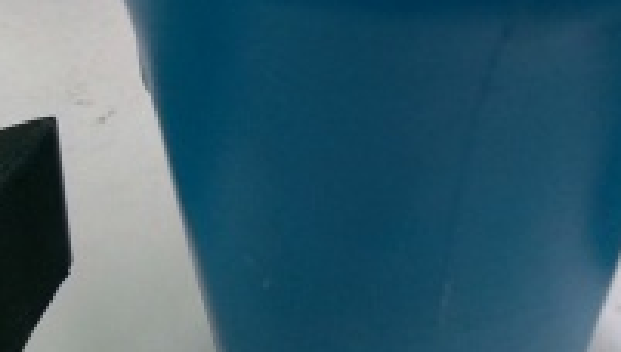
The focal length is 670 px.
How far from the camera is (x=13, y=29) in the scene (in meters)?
0.282

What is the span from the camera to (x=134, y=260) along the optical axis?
20.2cm

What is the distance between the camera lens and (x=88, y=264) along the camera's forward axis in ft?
0.663

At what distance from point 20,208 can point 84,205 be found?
139 millimetres

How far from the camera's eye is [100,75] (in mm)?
259

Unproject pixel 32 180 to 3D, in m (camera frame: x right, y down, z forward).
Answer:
(-0.036, 0.001, 0.086)

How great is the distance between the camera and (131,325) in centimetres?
18.9

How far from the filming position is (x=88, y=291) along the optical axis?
0.196m

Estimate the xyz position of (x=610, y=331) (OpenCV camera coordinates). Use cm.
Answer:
(8.0, 4.1, 18.4)

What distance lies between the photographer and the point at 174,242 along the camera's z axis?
206 mm

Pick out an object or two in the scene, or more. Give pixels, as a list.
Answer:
- bottle (415, 50)

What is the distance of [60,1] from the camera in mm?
295
